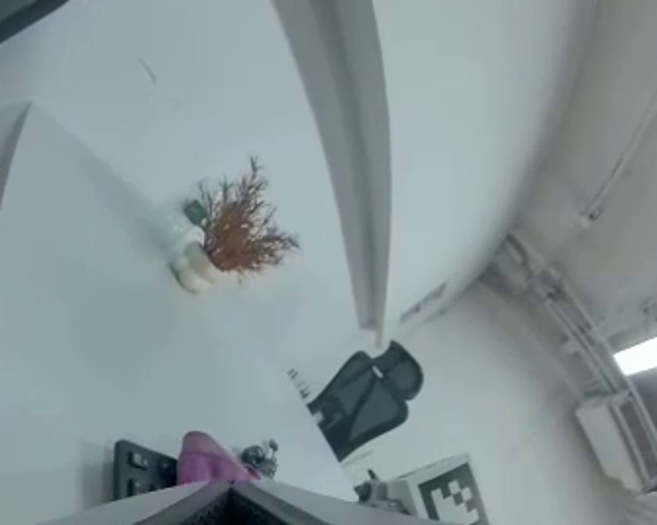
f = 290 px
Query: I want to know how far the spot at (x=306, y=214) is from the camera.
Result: 123.8 centimeters
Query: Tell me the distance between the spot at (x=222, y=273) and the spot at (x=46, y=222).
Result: 38.7 centimeters
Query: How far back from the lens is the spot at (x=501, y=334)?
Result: 325.6 centimeters
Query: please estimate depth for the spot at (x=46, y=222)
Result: 23.4 centimeters
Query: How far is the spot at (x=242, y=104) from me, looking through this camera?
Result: 76.2 centimeters
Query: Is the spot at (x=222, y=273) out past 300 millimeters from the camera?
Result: Yes
